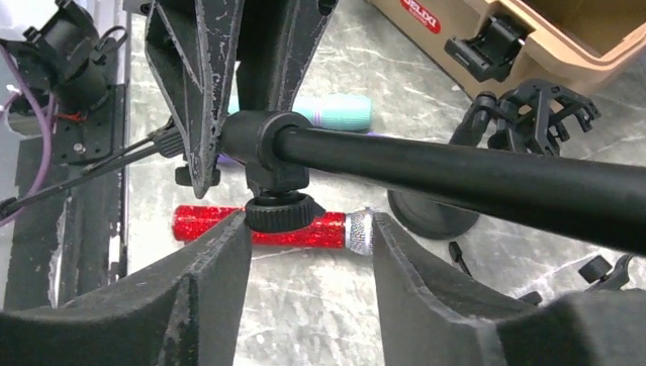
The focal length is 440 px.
1. Need the closer of the point at 384,121 and the point at 295,246 to the camera.
A. the point at 384,121
B. the point at 295,246
B. the point at 295,246
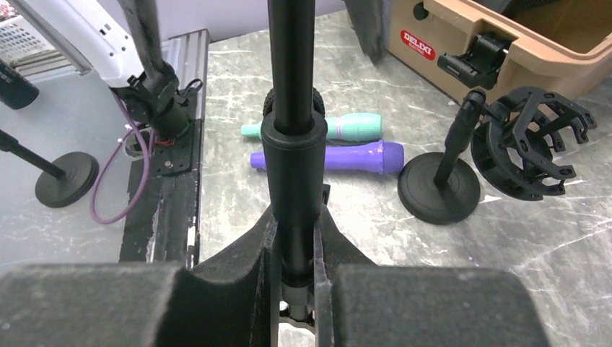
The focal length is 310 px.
2. Need the closer of the point at 324,146 and the point at 352,55 to the camera.
A. the point at 352,55
B. the point at 324,146
B. the point at 324,146
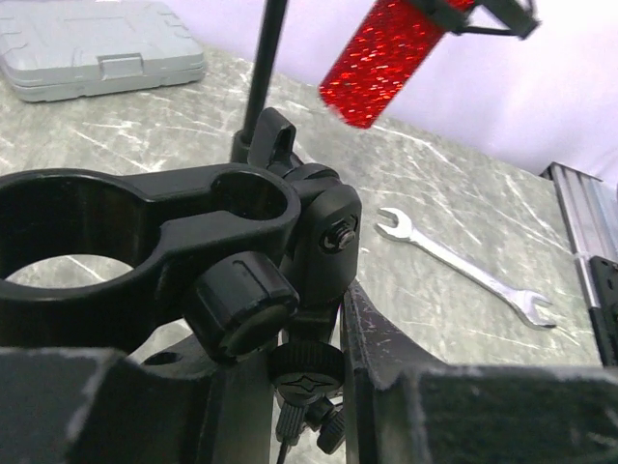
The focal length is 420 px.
3. Need the closer of the point at 470,244 and the point at 567,211 to the camera.
A. the point at 470,244
B. the point at 567,211
A. the point at 470,244
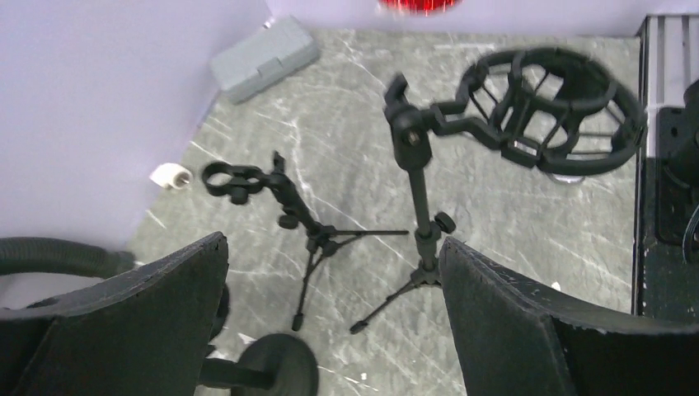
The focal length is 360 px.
4. Need the closer of the point at 164,359 and the point at 574,120 to the camera.
A. the point at 574,120
B. the point at 164,359
B. the point at 164,359
